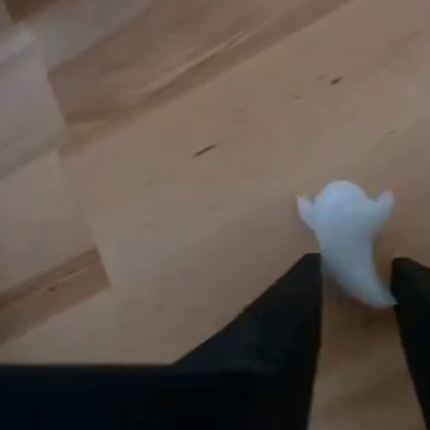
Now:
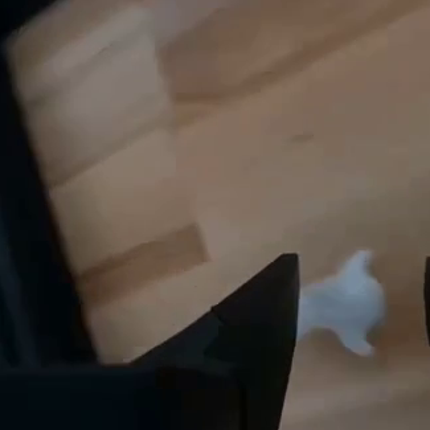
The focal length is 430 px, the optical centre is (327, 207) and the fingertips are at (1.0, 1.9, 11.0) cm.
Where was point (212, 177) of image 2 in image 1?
[112, 196]
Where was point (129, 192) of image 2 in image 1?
[16, 221]
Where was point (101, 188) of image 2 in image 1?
out of view
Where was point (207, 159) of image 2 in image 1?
[105, 178]
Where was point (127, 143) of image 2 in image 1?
[14, 169]
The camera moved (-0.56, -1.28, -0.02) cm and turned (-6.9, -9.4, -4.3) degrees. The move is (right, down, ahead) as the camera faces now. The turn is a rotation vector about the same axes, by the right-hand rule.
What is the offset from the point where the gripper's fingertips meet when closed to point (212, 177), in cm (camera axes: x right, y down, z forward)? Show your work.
Match in image 1: (112, 196)
Lens distortion: small
With the camera's turn undone = (112, 196) rotated by (6.9, 9.4, 4.3) degrees = (195, 133)
Shift in y = 133 - 177 = -44 px
Pixels from centre = 133 - 207 = -74 px
Depth = (focal length · move down - pixels from centre · move ahead) / shift = (430 · (-1.28) - (-74) · (-0.02)) / (-44) = (-550.4 - 1.48) / (-44) = -551.88 / (-44) = 12.5 cm
Right of the camera = (x - centre x) · depth / focal length = (212 - 327) · 12.5 / 430 = -3.3 cm
Down from the camera = (y - centre y) · depth / focal length = (177 - 207) · 12.5 / 430 = -0.9 cm
Offset = (right, down, depth) - fingertips = (-3.3, -0.9, 12.5) - (1.0, 1.9, 11.0) = (-4.3, -2.8, 1.5) cm
Between the fingers? no
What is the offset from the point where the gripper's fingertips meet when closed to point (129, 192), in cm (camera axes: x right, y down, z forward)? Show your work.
Match in image 1: (16, 221)
Lens distortion: small
With the camera's turn undone = (16, 221) rotated by (6.9, 9.4, 4.3) degrees = (113, 151)
Shift in y = 151 - 192 = -41 px
Pixels from centre = 151 - 207 = -56 px
Depth = (focal length · move down - pixels from centre · move ahead) / shift = (430 · (-1.28) - (-56) · (-0.02)) / (-41) = (-550.4 - 1.12) / (-41) = -551.52 / (-41) = 13.5 cm
Right of the camera = (x - centre x) · depth / focal length = (129 - 327) · 13.5 / 430 = -6.2 cm
Down from the camera = (y - centre y) · depth / focal length = (192 - 207) · 13.5 / 430 = -0.5 cm
Offset = (right, down, depth) - fingertips = (-6.2, -0.5, 13.5) - (1.0, 1.9, 11.0) = (-7.2, -2.4, 2.5) cm
Between the fingers? no
